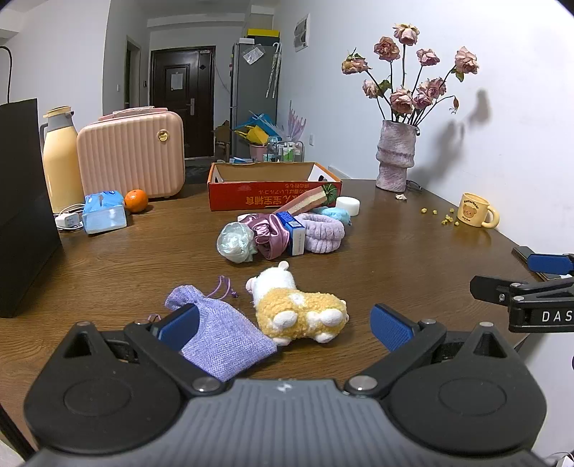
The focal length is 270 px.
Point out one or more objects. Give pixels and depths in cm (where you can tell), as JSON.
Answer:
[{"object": "open red cardboard box", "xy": [272, 194], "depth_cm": 62.9}, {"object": "pink case", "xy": [132, 154], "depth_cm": 58.5}, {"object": "clear shower cap", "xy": [235, 242]}, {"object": "tissue pack", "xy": [104, 212], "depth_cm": 48.5}, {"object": "black bag", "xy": [25, 204]}, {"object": "yellow thermos", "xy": [60, 158]}]

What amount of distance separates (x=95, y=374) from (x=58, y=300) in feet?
1.321

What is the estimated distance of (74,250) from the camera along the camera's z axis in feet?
1.407

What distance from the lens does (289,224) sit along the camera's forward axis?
45.3 centimetres

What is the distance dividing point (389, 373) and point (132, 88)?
4.510 metres

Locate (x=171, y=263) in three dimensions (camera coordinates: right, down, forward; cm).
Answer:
(-19.2, 3.9, 42.4)

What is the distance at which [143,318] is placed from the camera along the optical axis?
1.008 feet

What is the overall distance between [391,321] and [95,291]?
16.18 inches

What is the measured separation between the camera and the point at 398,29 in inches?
20.84

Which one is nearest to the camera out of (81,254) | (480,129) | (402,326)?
(402,326)

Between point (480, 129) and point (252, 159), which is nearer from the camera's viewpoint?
point (480, 129)

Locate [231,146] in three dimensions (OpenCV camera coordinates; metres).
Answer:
(-0.684, -1.172, 3.182)

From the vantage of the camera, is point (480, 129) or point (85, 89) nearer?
point (480, 129)

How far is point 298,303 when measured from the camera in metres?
0.283

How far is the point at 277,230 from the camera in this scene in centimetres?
44.1

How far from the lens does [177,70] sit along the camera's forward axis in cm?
373.4

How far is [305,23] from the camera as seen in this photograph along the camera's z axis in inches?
71.97

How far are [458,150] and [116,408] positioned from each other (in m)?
1.024
